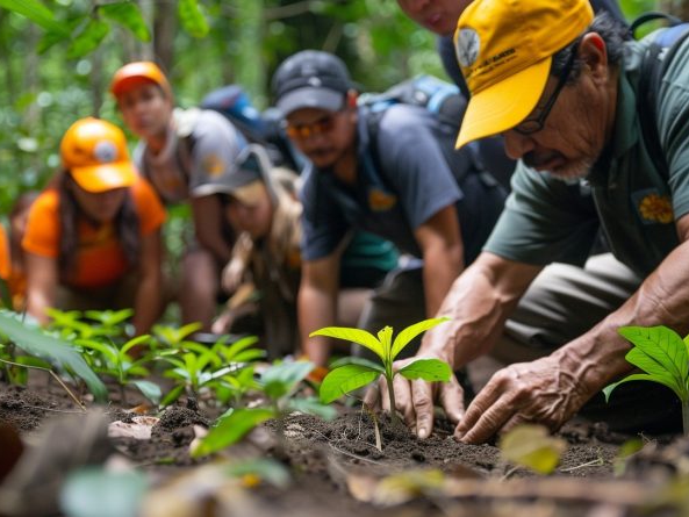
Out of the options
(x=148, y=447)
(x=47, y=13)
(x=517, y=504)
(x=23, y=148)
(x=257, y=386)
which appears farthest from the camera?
(x=23, y=148)

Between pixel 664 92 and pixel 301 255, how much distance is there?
8.75 feet

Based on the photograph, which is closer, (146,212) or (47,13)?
(47,13)

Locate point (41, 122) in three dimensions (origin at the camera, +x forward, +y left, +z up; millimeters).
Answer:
(7299, 2721, 1220)

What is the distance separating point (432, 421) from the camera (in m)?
2.13

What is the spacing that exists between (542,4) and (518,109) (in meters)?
0.30

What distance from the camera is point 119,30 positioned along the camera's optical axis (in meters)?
7.11

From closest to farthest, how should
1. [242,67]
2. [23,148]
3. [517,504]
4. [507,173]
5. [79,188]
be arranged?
1. [517,504]
2. [507,173]
3. [79,188]
4. [23,148]
5. [242,67]

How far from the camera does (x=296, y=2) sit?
6.68m

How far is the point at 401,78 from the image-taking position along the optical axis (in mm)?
7905

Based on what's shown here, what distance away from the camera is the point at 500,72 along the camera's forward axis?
2.22 m

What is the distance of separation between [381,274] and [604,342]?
9.62ft

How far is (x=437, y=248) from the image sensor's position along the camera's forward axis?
346 centimetres

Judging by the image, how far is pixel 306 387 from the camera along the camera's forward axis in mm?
2994

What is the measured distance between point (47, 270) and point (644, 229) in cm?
320

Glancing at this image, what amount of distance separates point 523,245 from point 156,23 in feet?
14.2

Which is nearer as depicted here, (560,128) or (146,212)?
(560,128)

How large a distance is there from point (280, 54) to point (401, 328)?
3.69m

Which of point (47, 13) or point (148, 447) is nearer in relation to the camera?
point (148, 447)

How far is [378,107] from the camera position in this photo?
386cm

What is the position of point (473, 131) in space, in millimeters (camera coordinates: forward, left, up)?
(2208, -351, 344)

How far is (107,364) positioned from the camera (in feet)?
7.54

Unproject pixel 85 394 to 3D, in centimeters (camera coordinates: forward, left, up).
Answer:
(253, 81, -42)
